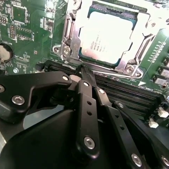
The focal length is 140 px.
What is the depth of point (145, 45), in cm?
13.0
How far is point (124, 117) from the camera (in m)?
0.110
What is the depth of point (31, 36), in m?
0.157
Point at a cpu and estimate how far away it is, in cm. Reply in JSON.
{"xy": [110, 35], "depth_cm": 12.9}
